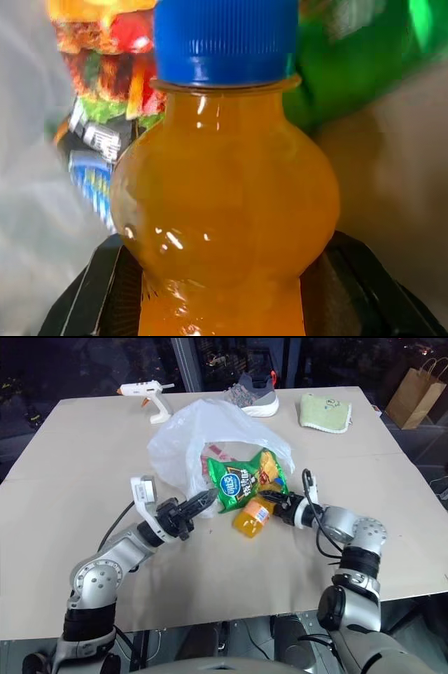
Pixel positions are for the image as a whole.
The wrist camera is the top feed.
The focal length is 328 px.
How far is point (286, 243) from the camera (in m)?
0.07
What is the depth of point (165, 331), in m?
0.08
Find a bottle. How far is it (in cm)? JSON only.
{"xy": [224, 240], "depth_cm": 6.6}
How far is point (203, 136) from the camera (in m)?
0.07
